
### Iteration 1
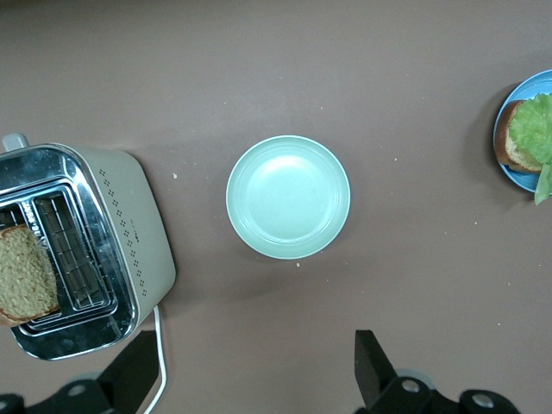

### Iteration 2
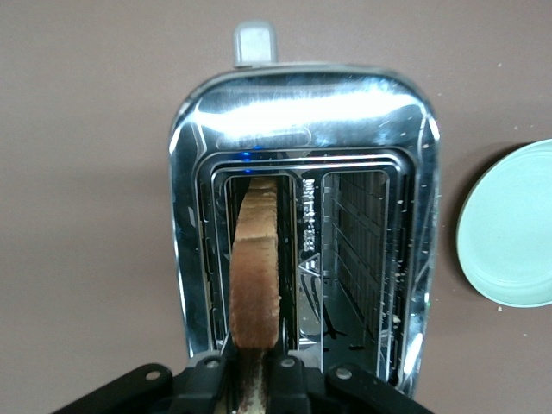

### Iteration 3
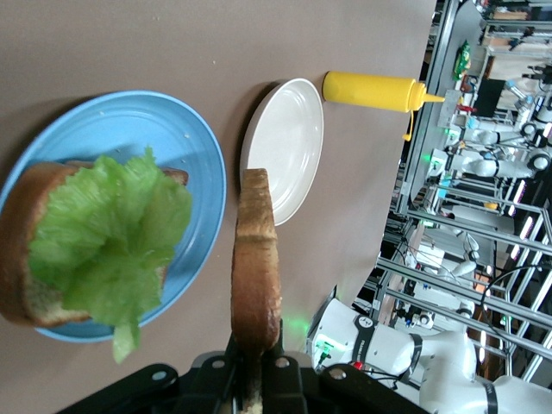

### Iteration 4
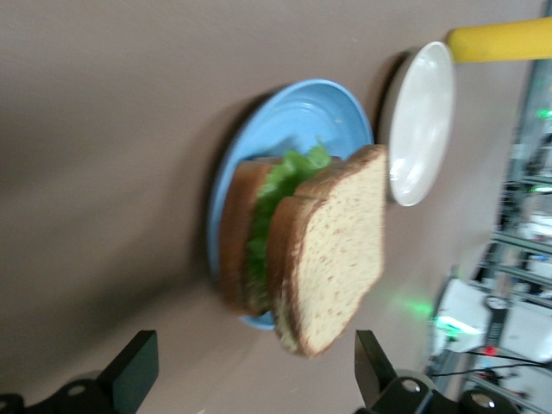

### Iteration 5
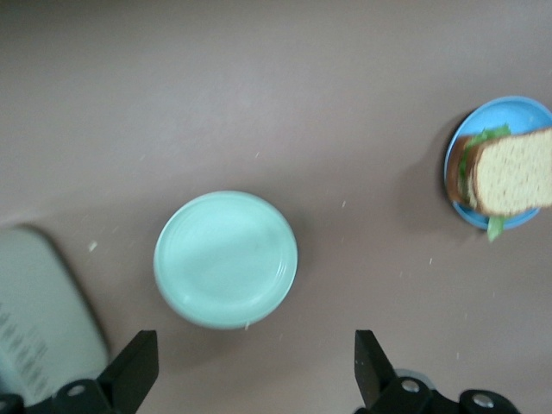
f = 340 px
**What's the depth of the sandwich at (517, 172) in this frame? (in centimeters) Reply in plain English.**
Looks like 45.4 cm.

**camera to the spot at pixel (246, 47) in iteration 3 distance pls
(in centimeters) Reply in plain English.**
35.6 cm from the camera.

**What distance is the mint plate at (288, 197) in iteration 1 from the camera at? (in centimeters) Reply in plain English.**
Its depth is about 55.3 cm.

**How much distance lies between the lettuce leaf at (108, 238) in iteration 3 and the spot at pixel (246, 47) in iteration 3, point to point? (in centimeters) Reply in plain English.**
The distance is about 24.8 cm.

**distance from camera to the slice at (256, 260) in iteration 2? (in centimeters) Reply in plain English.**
12.4 cm from the camera.

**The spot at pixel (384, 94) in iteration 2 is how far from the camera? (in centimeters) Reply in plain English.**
17.0 cm, roughly.

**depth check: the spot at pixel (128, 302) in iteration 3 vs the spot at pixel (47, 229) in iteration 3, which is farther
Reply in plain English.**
It's the spot at pixel (128, 302) in iteration 3.

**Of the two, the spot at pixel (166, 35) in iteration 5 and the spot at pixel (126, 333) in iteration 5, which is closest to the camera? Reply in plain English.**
The spot at pixel (166, 35) in iteration 5 is in front.

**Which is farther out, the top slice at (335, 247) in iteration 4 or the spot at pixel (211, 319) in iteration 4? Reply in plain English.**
The spot at pixel (211, 319) in iteration 4 lies farther out.

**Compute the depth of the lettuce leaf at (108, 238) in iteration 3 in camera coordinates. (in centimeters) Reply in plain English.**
Maybe 22.5 cm.

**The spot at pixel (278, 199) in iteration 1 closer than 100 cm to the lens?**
yep

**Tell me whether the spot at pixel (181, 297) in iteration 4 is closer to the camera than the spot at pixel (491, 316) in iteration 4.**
yep

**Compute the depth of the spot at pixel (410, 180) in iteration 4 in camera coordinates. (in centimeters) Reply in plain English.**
46.6 cm or so.

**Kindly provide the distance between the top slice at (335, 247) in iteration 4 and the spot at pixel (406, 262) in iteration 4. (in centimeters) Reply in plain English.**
That's roughly 41.3 cm.

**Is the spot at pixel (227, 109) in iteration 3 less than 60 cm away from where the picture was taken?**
yep

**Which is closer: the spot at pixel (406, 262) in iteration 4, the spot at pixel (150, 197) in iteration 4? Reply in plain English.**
That would be the spot at pixel (150, 197) in iteration 4.

